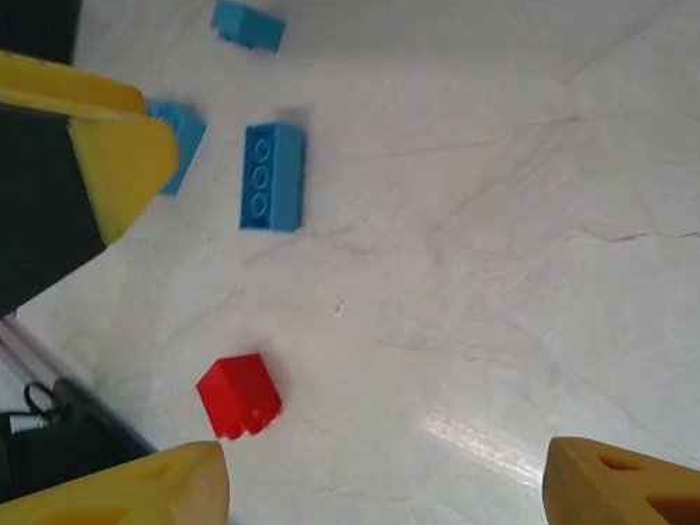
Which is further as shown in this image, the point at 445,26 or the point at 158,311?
the point at 158,311

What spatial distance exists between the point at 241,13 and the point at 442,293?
0.208m

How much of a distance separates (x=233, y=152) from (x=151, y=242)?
12.6 cm

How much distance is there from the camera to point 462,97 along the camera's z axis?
262 mm

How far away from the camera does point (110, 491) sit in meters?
0.074

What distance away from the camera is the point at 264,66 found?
0.366 m

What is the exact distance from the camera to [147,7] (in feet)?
1.567

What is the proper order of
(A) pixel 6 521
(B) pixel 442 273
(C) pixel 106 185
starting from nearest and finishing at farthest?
1. (A) pixel 6 521
2. (C) pixel 106 185
3. (B) pixel 442 273

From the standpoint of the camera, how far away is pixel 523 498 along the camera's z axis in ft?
0.776

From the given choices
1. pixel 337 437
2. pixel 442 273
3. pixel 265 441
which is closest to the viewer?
pixel 442 273

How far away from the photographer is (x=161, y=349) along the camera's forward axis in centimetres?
44.8

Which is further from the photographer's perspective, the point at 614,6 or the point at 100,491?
the point at 614,6

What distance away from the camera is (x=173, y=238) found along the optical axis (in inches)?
17.24

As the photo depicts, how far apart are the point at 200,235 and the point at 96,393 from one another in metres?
0.223

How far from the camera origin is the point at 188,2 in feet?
1.421

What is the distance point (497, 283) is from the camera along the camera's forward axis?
247 millimetres

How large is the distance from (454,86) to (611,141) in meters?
0.083

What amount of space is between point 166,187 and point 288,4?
6.52 inches

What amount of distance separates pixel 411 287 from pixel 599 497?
21.0 cm

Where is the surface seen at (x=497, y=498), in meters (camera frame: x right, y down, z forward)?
(0.067, 0.106, 0.245)

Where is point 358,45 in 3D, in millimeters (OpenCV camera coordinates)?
(5, -122, 310)

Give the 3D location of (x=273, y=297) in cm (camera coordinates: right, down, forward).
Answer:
(-4.8, 2.2, 35.4)

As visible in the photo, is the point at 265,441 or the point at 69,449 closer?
the point at 265,441
